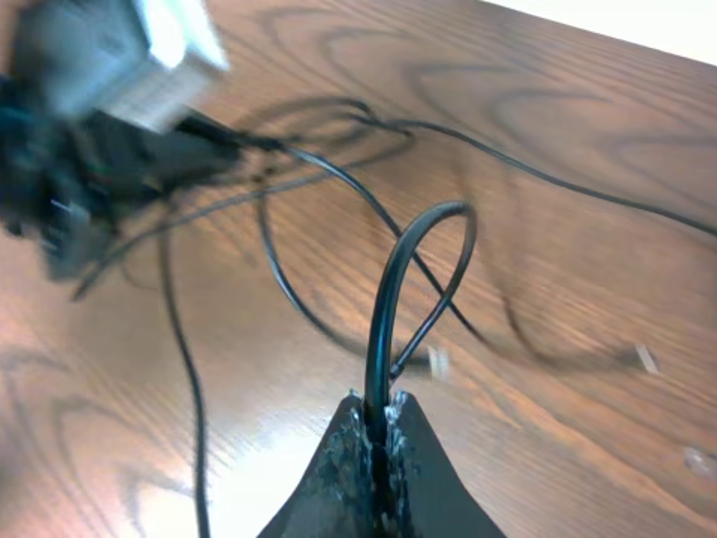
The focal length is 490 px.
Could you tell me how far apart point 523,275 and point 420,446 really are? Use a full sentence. As the crow flies, point 523,275 to point 420,446 is 35 cm.
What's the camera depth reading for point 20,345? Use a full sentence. Measured from the camera, point 20,345 is 51 cm away.
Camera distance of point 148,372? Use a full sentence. From the viewpoint of this photo, point 148,372 is 46 cm away.
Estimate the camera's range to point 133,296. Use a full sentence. The distance from the camera to point 133,296 is 49 cm.
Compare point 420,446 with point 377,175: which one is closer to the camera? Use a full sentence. Of point 377,175 and point 420,446, the one nearer the lens is point 420,446.
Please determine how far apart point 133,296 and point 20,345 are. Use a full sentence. The real-world distance between point 133,296 and point 20,345 is approximately 14 cm.
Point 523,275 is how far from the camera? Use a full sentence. Seen from the camera, point 523,275 lies at a depth of 40 cm.
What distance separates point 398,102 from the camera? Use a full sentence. Point 398,102 has a depth from the camera of 48 cm.
